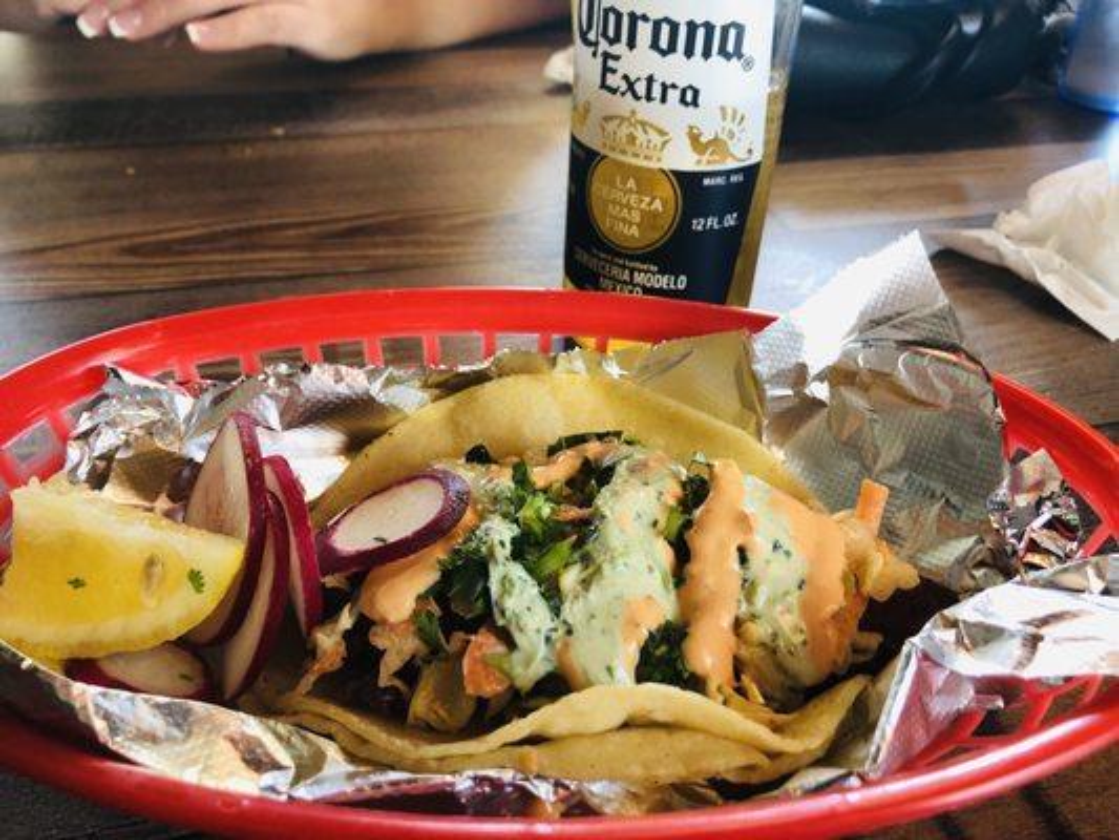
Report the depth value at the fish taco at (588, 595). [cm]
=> 37.4 cm
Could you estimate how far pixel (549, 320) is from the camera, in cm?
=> 47.0 cm
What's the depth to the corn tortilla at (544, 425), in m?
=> 0.438 m
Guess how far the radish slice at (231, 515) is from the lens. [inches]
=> 15.8 in
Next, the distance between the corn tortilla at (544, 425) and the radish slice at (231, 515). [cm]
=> 8.3 cm
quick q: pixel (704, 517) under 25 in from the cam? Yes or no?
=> yes
